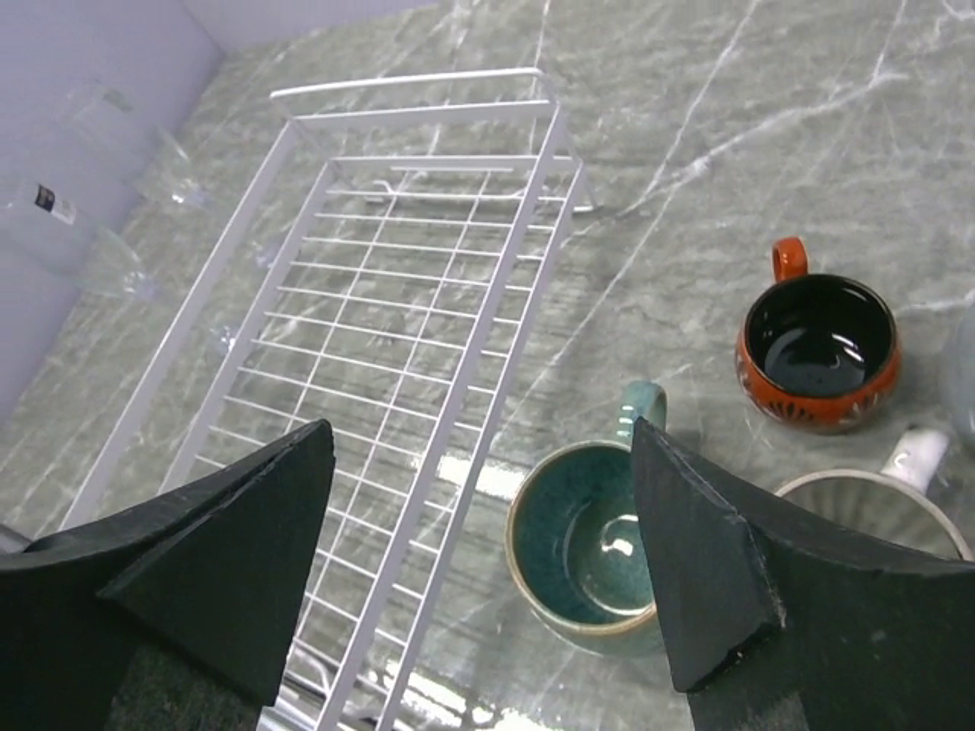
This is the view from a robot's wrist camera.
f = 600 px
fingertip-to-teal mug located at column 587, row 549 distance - 9.3 in.
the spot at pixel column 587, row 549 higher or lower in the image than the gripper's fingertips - Lower.
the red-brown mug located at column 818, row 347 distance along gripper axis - 5.9 in.
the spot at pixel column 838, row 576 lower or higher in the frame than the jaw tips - Lower.
